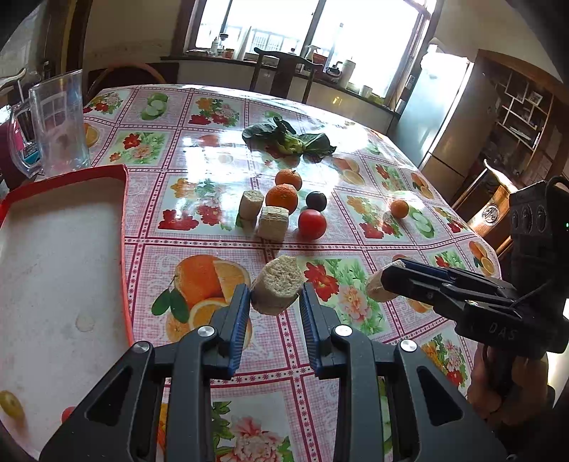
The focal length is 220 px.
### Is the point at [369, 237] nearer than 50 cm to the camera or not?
Yes

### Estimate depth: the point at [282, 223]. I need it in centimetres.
21

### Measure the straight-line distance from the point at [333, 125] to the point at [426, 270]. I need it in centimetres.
46

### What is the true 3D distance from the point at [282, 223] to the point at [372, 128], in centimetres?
183

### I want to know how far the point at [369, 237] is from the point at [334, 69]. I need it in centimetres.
162

